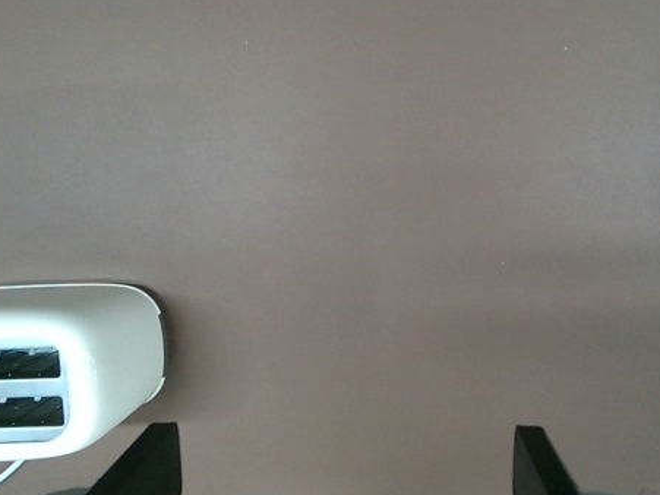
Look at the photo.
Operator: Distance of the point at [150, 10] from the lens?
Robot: approximately 62.3 cm
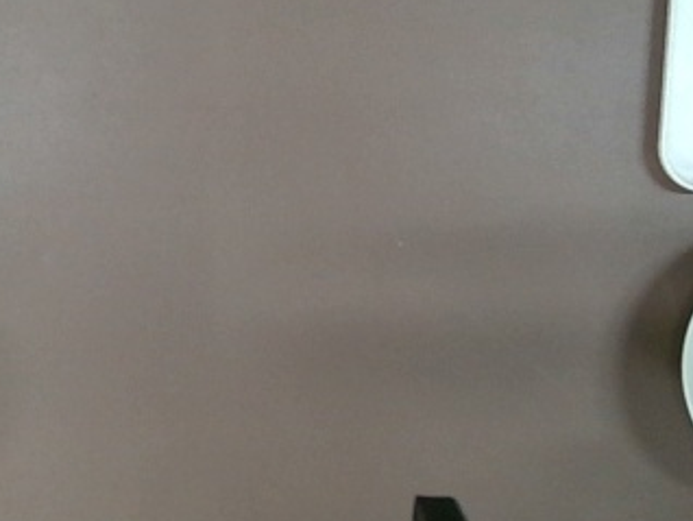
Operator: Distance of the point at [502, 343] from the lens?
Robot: approximately 66.3 cm
